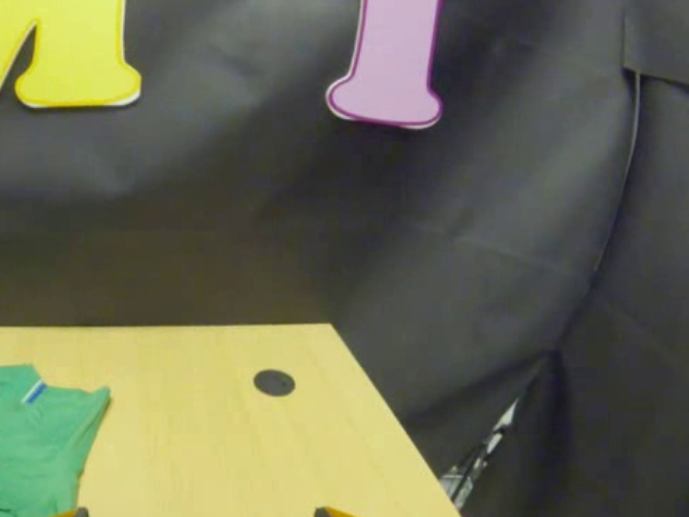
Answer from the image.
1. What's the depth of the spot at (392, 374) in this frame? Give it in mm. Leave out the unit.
734
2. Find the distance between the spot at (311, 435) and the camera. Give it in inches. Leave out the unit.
18.7
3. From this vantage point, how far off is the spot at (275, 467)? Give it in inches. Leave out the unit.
16.2
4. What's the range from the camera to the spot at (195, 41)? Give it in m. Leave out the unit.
0.437
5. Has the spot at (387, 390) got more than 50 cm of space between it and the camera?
yes
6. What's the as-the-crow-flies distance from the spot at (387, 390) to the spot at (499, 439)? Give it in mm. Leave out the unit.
316
